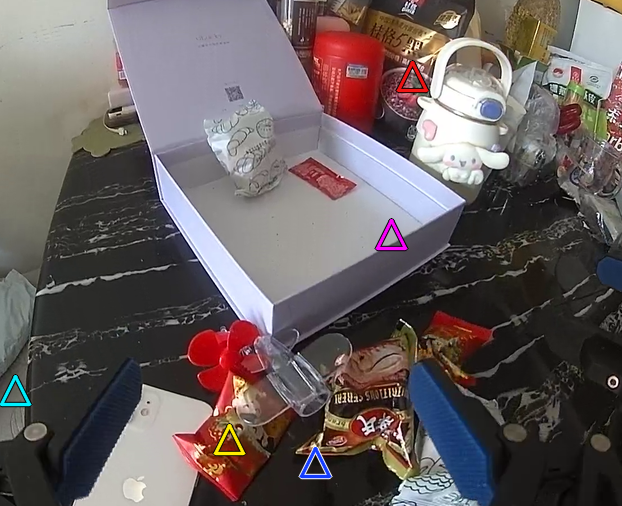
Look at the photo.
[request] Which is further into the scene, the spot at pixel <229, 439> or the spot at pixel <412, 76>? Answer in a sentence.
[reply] The spot at pixel <412, 76> is further.
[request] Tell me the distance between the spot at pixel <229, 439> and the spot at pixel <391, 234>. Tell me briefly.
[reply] 9.9 in
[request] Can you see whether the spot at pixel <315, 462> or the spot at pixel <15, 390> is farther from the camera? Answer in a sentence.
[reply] The spot at pixel <15, 390> is further away.
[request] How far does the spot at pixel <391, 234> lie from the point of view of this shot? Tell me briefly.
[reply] Maybe 13.6 in.
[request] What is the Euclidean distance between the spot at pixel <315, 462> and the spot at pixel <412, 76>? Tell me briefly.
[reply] Somewhere around 19.4 in.
